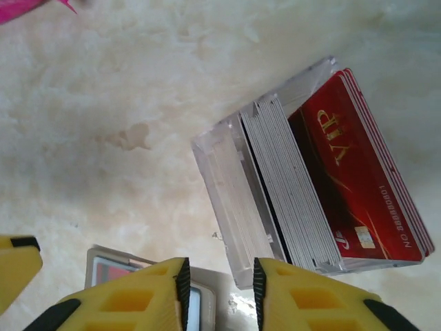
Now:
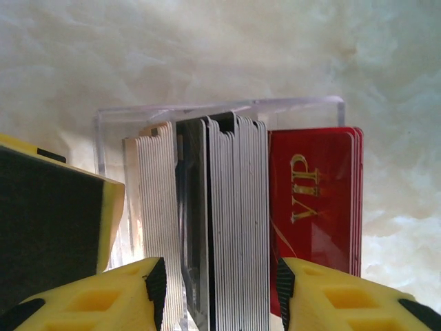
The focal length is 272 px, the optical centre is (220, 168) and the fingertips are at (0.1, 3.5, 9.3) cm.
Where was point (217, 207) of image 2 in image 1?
[262, 165]
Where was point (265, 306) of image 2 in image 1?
[328, 235]
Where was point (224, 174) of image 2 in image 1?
[260, 143]
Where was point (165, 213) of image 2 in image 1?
[240, 185]
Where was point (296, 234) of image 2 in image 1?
[344, 173]
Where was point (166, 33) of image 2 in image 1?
[230, 82]
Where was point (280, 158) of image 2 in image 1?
[310, 120]
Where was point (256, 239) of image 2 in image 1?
[299, 179]
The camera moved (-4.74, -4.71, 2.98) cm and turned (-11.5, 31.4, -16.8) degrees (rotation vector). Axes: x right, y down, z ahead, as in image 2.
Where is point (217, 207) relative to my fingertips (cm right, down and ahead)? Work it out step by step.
In image 1: (262, 165)
Lens distortion: small
With the camera's turn undone = (262, 165) rotated by (11.5, -31.4, 16.8) degrees = (116, 97)
Parallax in y = 97 − 207 = -110 px
Pixels from centre = 97 − 168 = -71 px
Depth = (focal length × move down − pixels from centre × move ahead) / parallax = (272 × (-4.71) − (-71) × 2.98) / (-110) = (-1281.12 − (-211.58)) / (-110) = -1069.54 / (-110) = 9.7 cm
Right of the camera = (x − centre x) × depth / focal length = (217 − 220) × 9.7 / 272 = -0.1 cm
Down from the camera = (y − centre y) × depth / focal length = (207 − 168) × 9.7 / 272 = 1.4 cm
Offset = (right, down, depth) − fingertips = (-0.1, 1.4, 9.7) − (0.1, 3.5, 9.3) = (-0.2, -2.1, 0.4) cm
If I closed now, would that point be between the fingertips? maybe
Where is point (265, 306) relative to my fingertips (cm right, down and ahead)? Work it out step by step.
In image 1: (328, 235)
Lens distortion: small
With the camera's turn undone = (328, 235) rotated by (11.5, -31.4, 16.8) degrees = (160, 182)
Parallax in y = 182 − 306 = -124 px
Pixels from centre = 182 − 168 = 14 px
Depth = (focal length × move down − pixels from centre × move ahead) / parallax = (272 × (-4.71) − 14 × 2.98) / (-124) = (-1281.12 − 41.72) / (-124) = -1322.84 / (-124) = 10.7 cm
Right of the camera = (x − centre x) × depth / focal length = (265 − 220) × 10.7 / 272 = 1.8 cm
Down from the camera = (y − centre y) × depth / focal length = (306 − 168) × 10.7 / 272 = 5.4 cm
Offset = (right, down, depth) − fingertips = (1.8, 5.4, 10.7) − (0.1, 3.5, 9.3) = (1.7, 1.9, 1.4) cm
If I closed now, would that point be between the fingertips? no
